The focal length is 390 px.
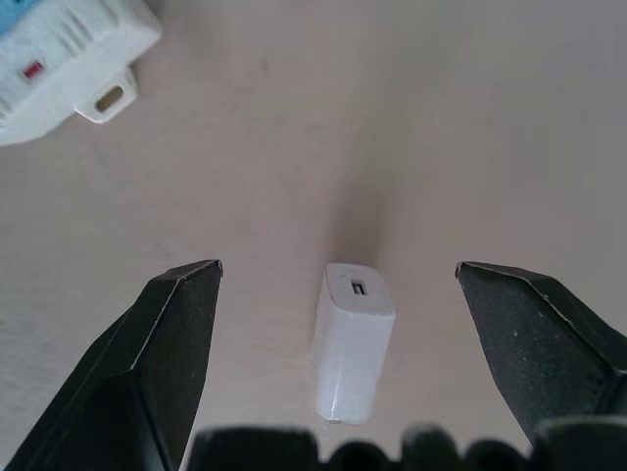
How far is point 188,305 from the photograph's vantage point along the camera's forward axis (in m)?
0.079

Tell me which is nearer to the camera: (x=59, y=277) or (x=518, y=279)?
(x=518, y=279)

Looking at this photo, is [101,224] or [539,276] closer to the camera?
[539,276]

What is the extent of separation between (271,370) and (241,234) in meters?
0.067

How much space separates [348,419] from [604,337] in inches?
4.10

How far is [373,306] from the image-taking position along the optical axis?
0.135 meters

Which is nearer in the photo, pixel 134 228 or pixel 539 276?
pixel 539 276

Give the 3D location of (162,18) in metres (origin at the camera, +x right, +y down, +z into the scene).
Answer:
(-0.048, -0.071, 0.126)

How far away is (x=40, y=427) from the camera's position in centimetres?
5.6

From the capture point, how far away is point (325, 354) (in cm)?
14.1

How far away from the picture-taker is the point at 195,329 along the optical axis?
0.273 ft

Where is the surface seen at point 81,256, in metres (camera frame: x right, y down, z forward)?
(-0.090, 0.009, 0.153)

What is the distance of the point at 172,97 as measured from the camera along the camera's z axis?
0.136m

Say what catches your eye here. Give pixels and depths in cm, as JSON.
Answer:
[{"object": "charger", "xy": [353, 339], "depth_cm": 13.3}]

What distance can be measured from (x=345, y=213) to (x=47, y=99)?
0.109 metres

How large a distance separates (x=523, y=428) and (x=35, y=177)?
16.7 cm

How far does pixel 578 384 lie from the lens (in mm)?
63

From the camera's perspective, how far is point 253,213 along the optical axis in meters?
0.155
